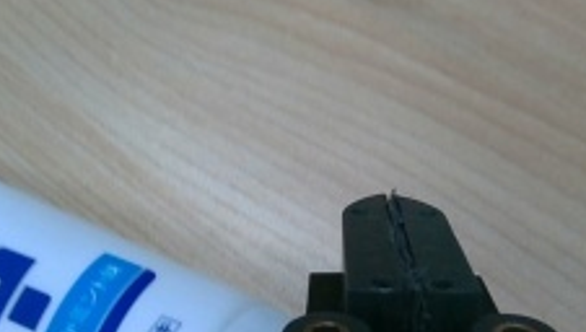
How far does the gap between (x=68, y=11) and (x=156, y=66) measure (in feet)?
0.13

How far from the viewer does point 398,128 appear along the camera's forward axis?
0.15 metres

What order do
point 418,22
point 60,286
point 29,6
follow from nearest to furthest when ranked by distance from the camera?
point 60,286 < point 418,22 < point 29,6

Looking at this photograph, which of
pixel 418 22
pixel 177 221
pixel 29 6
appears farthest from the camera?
pixel 29 6

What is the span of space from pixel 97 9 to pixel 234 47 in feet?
0.16

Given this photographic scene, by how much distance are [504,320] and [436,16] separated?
0.12 metres

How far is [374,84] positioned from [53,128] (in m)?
0.09

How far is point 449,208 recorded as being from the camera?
0.14 m

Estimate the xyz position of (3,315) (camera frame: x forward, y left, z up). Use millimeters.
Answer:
(119, 59, -31)

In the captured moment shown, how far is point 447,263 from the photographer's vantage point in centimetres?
8.0

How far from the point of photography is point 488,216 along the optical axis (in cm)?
13.8

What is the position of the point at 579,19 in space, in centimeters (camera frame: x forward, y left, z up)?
(16.4, -8.5, 4.4)

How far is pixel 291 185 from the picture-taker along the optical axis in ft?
0.49

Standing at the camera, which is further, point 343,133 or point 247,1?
point 247,1

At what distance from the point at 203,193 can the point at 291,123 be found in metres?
0.03

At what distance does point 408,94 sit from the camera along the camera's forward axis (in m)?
0.16

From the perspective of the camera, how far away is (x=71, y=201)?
15.6 cm

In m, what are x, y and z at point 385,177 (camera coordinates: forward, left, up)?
(0.147, -0.024, -0.003)

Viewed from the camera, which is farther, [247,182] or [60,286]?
[247,182]

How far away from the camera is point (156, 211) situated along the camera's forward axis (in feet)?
0.49

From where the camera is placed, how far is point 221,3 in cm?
18.5

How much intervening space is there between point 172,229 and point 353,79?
6.6cm
